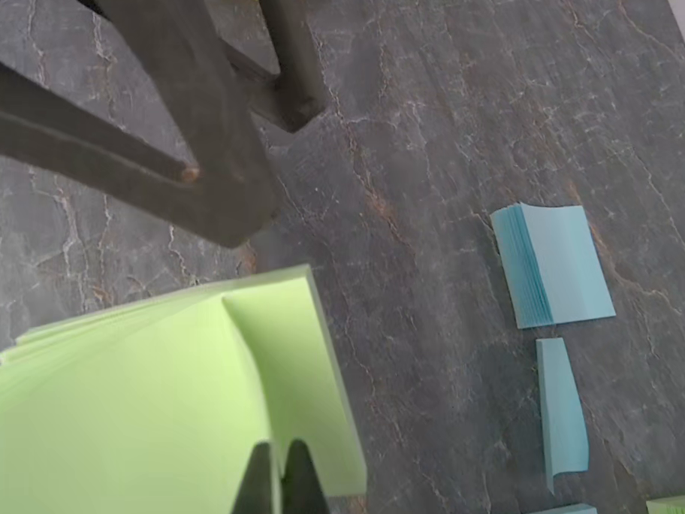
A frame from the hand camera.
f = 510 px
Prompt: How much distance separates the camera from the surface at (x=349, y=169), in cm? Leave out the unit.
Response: 34.8

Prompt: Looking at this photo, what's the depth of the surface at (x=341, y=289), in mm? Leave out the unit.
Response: 327

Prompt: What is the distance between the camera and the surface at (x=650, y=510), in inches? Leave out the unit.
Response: 15.0

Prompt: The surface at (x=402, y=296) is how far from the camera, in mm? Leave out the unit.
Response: 343

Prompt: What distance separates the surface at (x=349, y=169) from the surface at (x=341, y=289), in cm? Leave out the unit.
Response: 7.8

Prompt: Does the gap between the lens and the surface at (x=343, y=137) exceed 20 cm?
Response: Yes.

